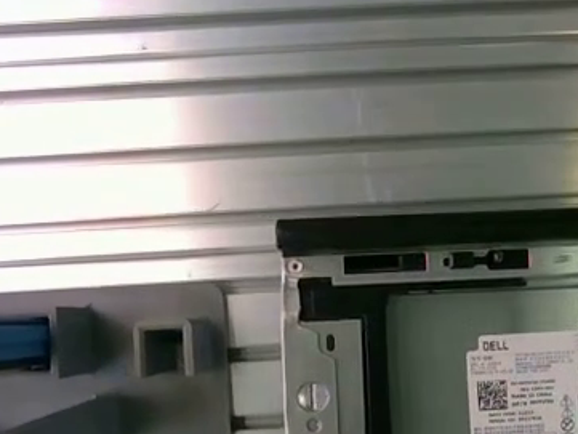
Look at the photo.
Of the surface at x=484, y=261 and the surface at x=375, y=58, which sits deeper in the scene?
Answer:
The surface at x=375, y=58 is further.
For this image, determine the depth of the surface at x=263, y=42.
Answer:
I'd say 39.2 cm.
Need depth of the surface at x=172, y=402 from the camera.
Answer:
Its depth is about 36.2 cm.
In the actual world, the surface at x=381, y=50 is how far from the surface at x=263, y=42?
Answer:
The distance is about 7.1 cm.
If you measured from the camera, would the surface at x=484, y=250 or the surface at x=381, y=50 be closer?
Answer:
The surface at x=484, y=250 is nearer the lens.
Tell me how far into the scene the surface at x=264, y=293 sits, measured from the camera.
Answer:
Depth: 37.2 cm.
Now find how far the surface at x=484, y=261 is from the surface at x=172, y=402.
Answer:
I'd say 22.8 cm.
